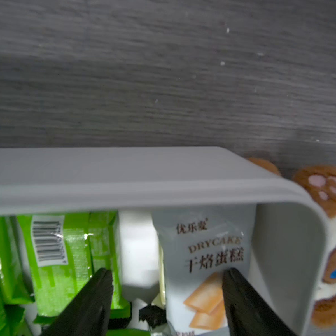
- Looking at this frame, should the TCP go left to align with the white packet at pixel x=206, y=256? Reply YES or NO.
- NO
